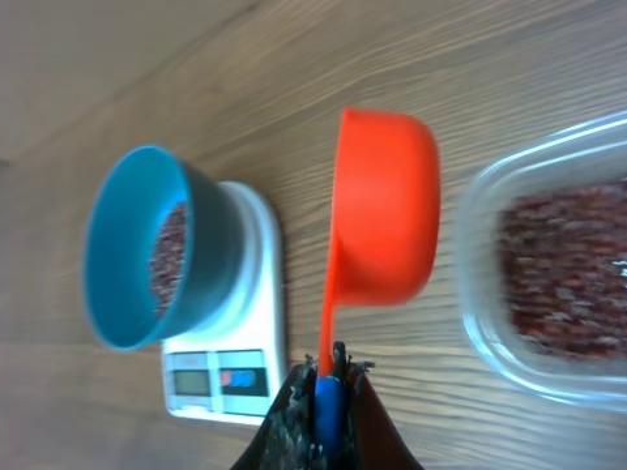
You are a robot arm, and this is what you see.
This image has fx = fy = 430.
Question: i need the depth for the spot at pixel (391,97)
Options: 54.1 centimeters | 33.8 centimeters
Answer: 33.8 centimeters

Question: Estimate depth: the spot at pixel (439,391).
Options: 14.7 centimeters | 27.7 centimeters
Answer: 27.7 centimeters

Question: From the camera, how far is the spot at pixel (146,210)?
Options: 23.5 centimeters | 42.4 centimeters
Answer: 42.4 centimeters

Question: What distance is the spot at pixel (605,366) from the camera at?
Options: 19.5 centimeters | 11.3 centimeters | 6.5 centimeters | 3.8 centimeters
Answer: 19.5 centimeters

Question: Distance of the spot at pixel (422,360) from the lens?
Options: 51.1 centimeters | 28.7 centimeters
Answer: 28.7 centimeters

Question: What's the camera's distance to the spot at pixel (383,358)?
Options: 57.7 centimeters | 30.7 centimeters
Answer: 30.7 centimeters

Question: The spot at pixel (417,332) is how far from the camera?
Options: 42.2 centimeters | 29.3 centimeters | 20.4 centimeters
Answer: 29.3 centimeters

